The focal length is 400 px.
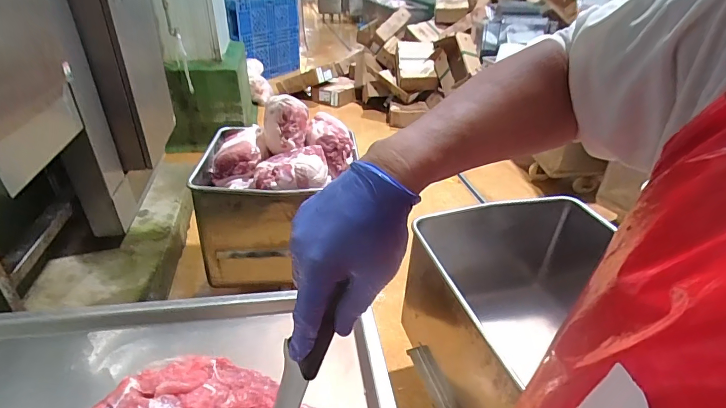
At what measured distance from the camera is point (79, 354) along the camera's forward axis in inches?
27.70

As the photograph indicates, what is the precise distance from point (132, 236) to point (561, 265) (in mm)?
1953

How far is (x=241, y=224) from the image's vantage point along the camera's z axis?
161.6 cm

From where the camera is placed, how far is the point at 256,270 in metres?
1.62

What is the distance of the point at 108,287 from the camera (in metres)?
1.68

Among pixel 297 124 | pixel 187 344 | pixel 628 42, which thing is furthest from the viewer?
pixel 297 124

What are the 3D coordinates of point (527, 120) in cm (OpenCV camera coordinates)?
(13.9, -7.1, 34.0)

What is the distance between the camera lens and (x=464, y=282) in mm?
1538

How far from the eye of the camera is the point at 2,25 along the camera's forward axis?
1178mm

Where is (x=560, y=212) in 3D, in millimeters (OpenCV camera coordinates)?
(725, 31, 1479)

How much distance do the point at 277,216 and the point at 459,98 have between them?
1545 mm

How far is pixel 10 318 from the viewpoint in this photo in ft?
2.40

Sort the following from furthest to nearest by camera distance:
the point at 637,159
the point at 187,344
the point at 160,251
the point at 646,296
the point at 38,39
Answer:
the point at 160,251, the point at 38,39, the point at 187,344, the point at 637,159, the point at 646,296

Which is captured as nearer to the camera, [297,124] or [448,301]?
[448,301]

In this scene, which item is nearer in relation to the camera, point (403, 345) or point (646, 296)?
point (646, 296)

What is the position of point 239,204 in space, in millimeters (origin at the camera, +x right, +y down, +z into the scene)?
(-456, 3, 1490)

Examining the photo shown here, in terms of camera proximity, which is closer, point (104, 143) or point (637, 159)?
point (637, 159)

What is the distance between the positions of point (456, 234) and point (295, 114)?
83.2cm

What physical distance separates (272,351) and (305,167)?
0.83 m

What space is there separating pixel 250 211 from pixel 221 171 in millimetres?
282

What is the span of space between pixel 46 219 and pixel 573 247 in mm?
2074

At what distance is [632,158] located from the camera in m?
0.34

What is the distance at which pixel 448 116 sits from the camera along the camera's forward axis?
329mm
